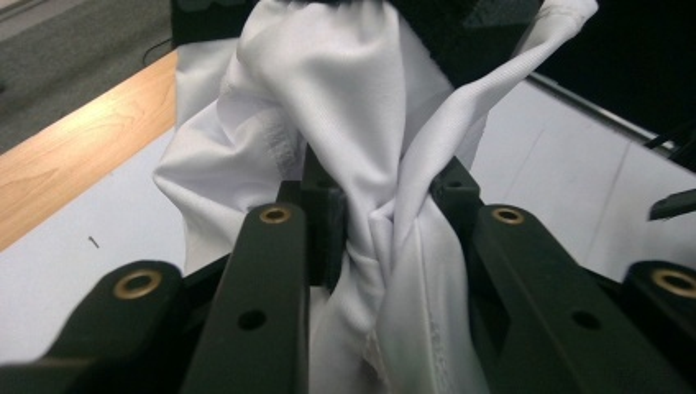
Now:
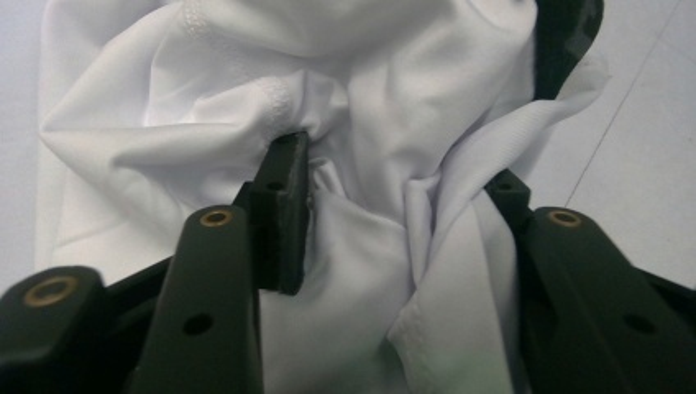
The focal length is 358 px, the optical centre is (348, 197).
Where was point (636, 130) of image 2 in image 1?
hidden
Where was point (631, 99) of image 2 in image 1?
hidden
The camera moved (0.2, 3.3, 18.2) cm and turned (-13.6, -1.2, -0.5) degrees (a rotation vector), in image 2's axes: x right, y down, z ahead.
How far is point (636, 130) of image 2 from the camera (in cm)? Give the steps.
Same point in image 1: hidden, so can't triangulate
Depth by eye: about 13.4 cm
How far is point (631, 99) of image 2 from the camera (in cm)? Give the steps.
Same point in image 1: hidden, so can't triangulate
Depth by eye: about 13.7 cm
